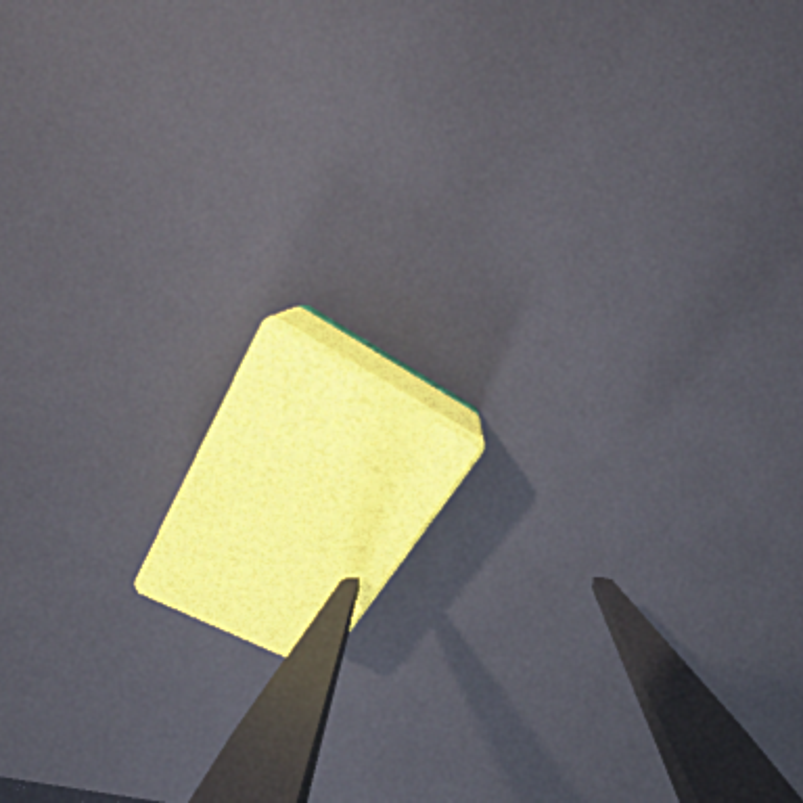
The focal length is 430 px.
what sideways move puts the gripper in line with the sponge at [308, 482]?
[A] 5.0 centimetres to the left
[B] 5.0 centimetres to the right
[A]
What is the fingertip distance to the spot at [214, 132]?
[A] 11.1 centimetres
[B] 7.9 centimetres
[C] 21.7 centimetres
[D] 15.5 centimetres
[D]
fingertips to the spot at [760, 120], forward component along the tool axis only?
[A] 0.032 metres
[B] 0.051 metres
[A]
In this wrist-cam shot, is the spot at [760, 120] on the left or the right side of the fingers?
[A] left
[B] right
[B]
